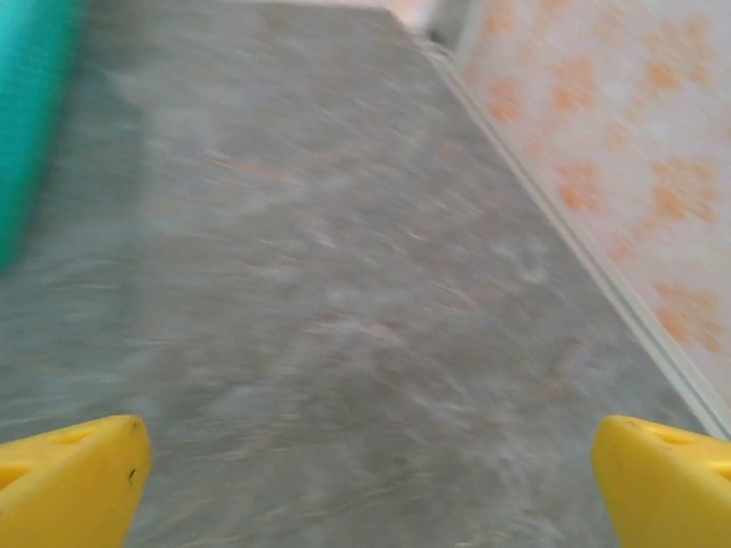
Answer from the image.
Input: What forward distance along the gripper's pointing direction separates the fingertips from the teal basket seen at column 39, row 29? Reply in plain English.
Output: In the pointing direction, the distance still to close between the jaws and the teal basket seen at column 39, row 29 is 23.4 cm.
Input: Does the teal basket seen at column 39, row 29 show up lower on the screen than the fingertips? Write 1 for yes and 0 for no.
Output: 0.
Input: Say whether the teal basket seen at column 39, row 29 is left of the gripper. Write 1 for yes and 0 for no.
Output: 1
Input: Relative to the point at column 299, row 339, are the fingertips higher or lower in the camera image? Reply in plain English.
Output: In the camera image, the fingertips appear lower than the point at column 299, row 339.
